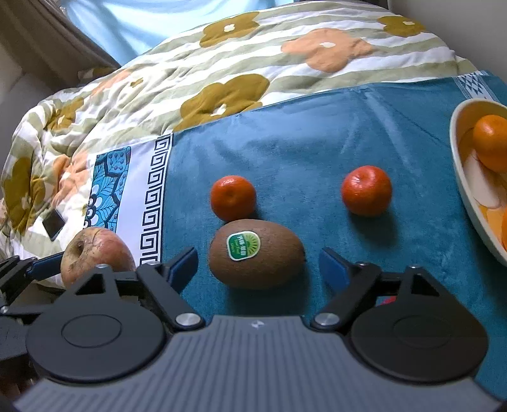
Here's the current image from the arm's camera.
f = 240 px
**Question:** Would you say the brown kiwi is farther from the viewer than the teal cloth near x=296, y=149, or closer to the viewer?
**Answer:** closer

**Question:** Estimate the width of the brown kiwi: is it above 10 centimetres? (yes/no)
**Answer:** no

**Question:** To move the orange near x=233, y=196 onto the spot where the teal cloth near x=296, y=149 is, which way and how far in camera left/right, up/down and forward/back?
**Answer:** right 5.5 centimetres; up 4.4 centimetres; forward 4.1 centimetres

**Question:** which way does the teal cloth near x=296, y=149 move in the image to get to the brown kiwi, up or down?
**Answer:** down

